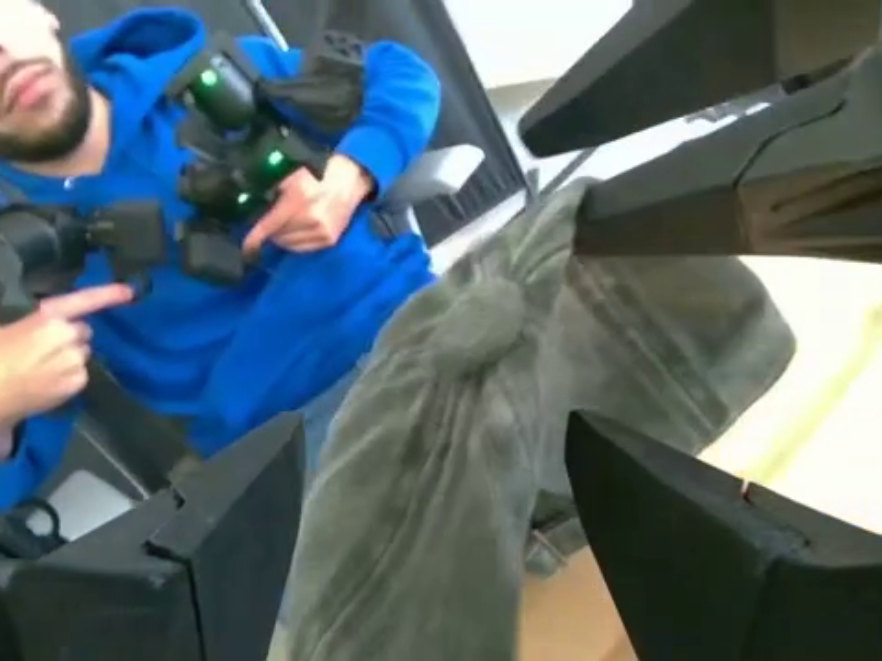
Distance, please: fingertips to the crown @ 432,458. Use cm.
0.6 cm
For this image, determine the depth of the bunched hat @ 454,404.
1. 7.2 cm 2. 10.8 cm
2
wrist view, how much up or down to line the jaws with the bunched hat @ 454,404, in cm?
up: 0.6 cm
